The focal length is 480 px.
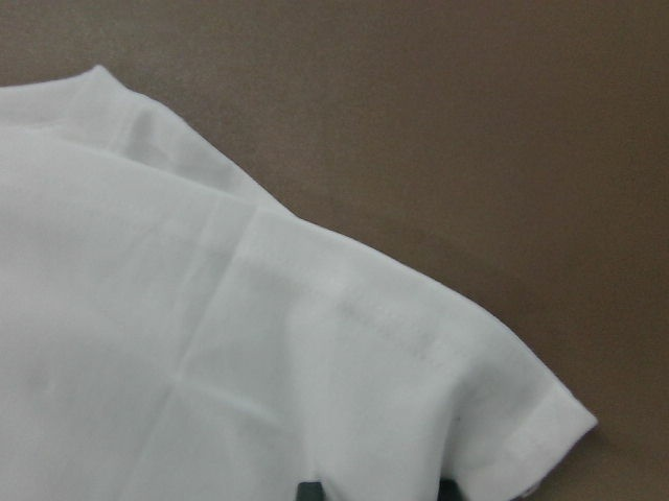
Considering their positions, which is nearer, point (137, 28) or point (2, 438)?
point (2, 438)

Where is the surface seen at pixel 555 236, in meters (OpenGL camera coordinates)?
(0.072, 0.004, -0.159)

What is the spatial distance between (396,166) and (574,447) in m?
0.11

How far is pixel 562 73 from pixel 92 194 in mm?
170

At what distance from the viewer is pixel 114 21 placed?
0.622ft

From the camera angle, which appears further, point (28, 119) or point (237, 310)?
point (28, 119)

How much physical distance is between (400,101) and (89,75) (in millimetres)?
118

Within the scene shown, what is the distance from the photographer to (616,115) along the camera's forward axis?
163 millimetres

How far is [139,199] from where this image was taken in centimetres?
16.8

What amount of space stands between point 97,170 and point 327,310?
0.317 ft

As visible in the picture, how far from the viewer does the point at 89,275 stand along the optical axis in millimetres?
169

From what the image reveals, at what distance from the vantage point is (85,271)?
6.66 inches

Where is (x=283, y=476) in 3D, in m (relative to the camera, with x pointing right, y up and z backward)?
(-0.016, -0.071, -0.151)

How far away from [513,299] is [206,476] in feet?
0.38

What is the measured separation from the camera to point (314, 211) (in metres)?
0.17

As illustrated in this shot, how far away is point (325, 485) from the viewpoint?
143 mm

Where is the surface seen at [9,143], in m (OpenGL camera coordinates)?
(-0.121, 0.039, -0.179)

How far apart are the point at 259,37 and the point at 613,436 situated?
18.2 cm

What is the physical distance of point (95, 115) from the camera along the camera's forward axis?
0.579ft

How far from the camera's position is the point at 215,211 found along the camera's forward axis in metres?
0.17
